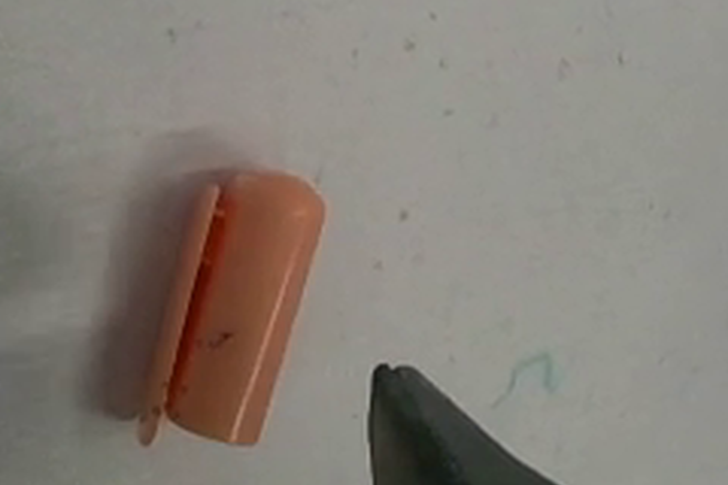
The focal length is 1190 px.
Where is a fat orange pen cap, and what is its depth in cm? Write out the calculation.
Pixel: (262, 219)
Endpoints: (194, 432), (271, 174)
Apparent size = √((271 − 194)² + (432 − 174)²) = 269 px
True size ≈ 4.0 cm
Depth = focal length × true size / apparent size = 1190 × 4.0 / 269 = 17.7 cm
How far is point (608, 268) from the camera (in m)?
0.25
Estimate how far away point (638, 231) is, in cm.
25.6
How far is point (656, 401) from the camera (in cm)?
27.2
